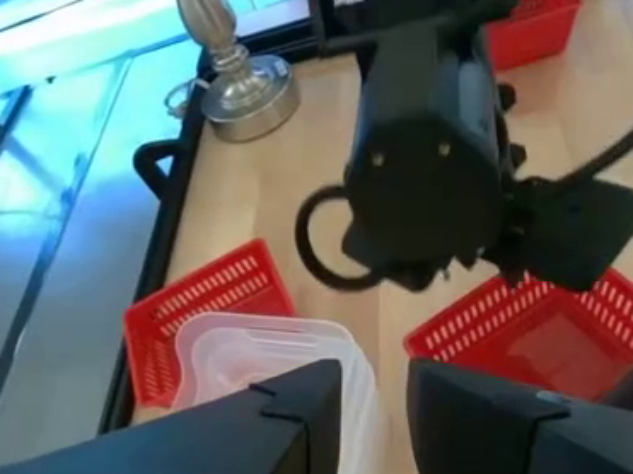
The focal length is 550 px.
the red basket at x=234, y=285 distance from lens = 52.2 centimeters
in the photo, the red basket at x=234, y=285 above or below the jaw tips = above
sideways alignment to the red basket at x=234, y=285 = left by 9.6 centimeters
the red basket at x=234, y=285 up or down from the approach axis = down
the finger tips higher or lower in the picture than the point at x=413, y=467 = higher
